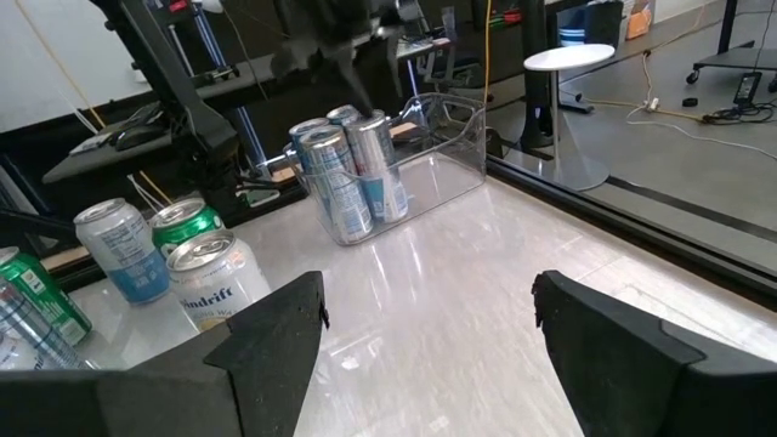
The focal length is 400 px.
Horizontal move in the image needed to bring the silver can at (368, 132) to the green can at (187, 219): left.
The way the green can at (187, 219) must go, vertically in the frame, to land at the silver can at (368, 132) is up.
